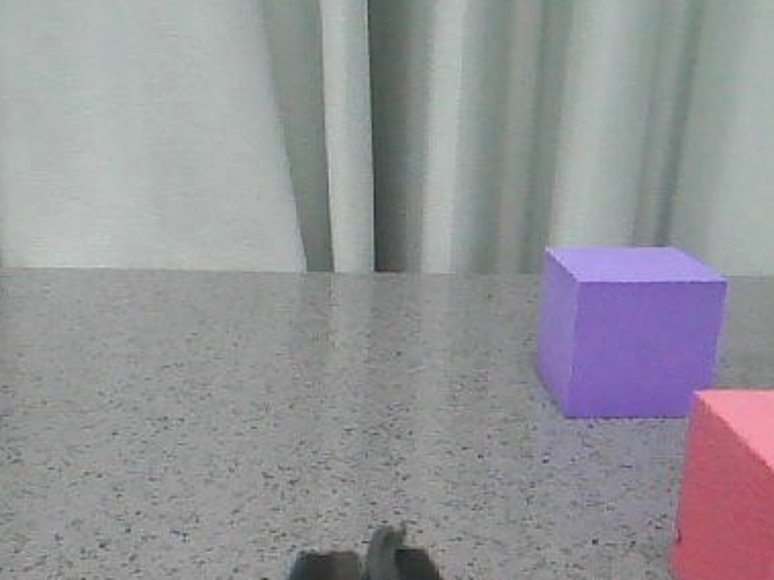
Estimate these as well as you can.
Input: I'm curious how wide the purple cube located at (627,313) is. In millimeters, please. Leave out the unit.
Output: 80
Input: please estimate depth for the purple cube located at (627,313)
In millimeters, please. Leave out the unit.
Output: 405
